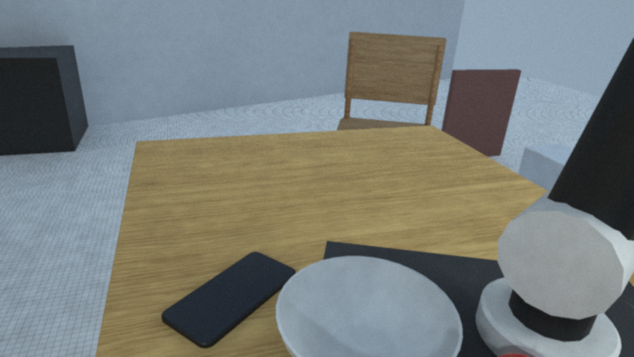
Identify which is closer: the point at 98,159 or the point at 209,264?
the point at 209,264

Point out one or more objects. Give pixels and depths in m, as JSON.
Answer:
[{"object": "phone", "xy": [227, 299], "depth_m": 0.488}]

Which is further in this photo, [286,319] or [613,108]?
[286,319]

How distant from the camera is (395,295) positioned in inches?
18.89

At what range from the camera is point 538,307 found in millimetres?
401

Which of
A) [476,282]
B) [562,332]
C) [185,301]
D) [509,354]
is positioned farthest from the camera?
[476,282]

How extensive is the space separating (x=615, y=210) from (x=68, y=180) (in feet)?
8.242

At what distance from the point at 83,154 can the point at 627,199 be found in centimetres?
284.2

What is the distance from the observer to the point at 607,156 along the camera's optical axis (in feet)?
1.127

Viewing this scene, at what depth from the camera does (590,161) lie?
0.357 meters

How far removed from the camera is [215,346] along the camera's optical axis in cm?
43.5

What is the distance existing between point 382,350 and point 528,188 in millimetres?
551

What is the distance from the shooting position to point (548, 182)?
183.1 cm

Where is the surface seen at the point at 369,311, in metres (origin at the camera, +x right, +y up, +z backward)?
(0.060, -0.151, -0.480)

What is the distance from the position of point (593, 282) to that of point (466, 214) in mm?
361

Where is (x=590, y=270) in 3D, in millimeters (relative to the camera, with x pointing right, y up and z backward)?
(233, -79, -359)

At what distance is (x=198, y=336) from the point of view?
435 mm

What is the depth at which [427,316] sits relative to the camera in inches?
17.67
